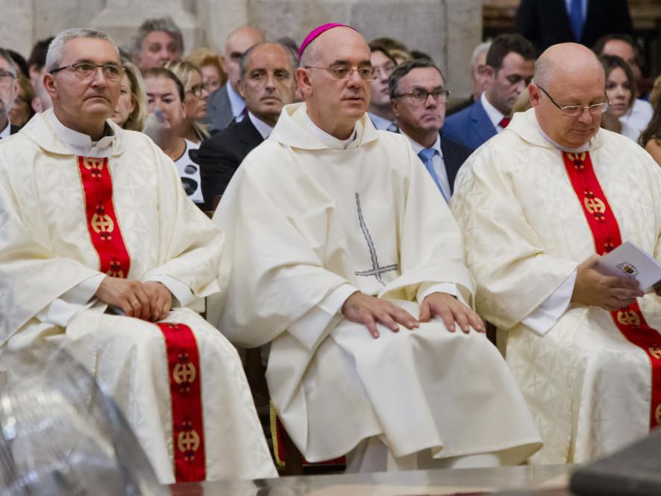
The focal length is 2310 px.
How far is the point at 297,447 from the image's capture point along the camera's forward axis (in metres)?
9.45

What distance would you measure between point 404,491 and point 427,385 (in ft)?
17.8

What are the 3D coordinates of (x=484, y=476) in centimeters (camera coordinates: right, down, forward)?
(26, 38, 389)

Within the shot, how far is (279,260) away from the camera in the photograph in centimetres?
953

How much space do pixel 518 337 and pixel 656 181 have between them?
4.28 feet

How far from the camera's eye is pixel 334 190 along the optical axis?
10.3m

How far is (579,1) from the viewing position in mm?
18583

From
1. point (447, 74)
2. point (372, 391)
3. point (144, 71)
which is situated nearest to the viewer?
point (372, 391)

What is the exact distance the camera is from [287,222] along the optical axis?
9.80 metres

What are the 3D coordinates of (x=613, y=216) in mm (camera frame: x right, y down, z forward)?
(1292, -143, 10548)

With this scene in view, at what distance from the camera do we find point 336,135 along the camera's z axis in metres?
10.4

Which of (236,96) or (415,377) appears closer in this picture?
(415,377)

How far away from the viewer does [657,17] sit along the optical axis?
22499 mm

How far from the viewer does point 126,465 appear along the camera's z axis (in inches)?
123

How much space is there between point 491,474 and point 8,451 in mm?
1199

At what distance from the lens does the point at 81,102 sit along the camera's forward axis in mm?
9732

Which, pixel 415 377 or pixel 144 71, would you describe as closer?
pixel 415 377

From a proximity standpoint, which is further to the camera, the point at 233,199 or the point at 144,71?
the point at 144,71

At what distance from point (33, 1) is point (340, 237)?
9401mm

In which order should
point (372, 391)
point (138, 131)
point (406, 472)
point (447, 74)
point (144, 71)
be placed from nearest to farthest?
point (406, 472) < point (372, 391) < point (138, 131) < point (144, 71) < point (447, 74)

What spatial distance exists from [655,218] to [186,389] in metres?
2.89

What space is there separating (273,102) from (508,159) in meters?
2.85

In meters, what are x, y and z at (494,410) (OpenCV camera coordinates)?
(0.66, 0.65, 9.29)
